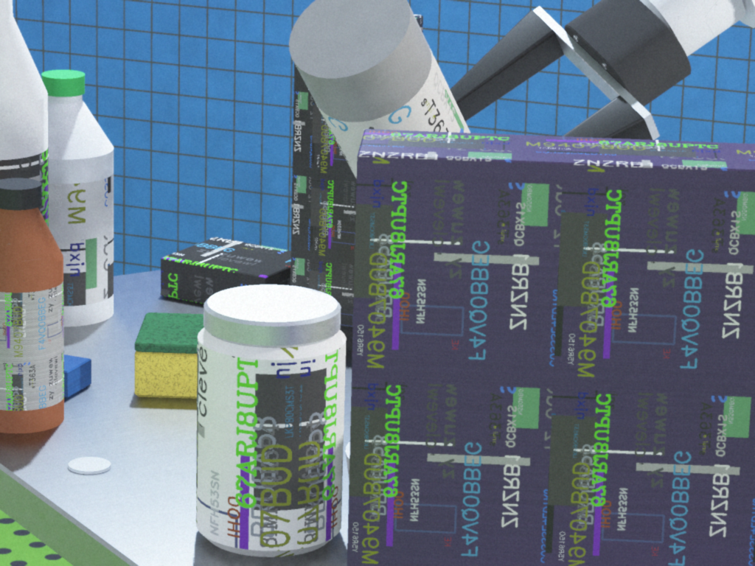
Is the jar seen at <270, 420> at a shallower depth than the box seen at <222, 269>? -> yes
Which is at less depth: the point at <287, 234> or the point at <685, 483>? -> the point at <685, 483>
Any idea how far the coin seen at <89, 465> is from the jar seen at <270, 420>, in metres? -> 0.20 metres
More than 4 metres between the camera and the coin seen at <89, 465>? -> no
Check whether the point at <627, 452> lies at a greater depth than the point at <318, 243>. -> no
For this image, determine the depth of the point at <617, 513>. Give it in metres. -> 1.29 metres
